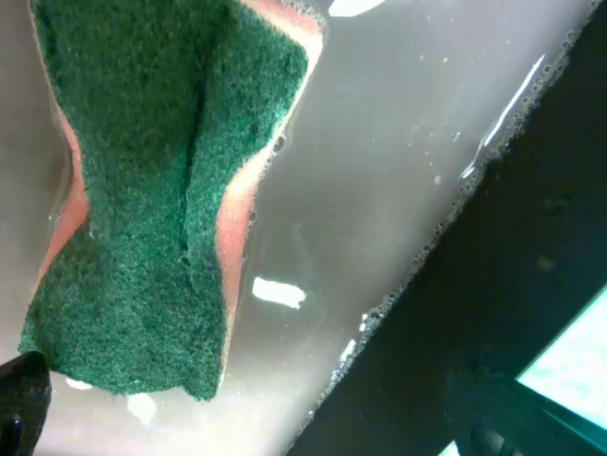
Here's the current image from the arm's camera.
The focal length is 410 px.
Pointing the TCP at the green sponge located at (161, 190) means moving it in the image up.
From the viewpoint of this photo, the green sponge located at (161, 190) is 8 centimeters away.
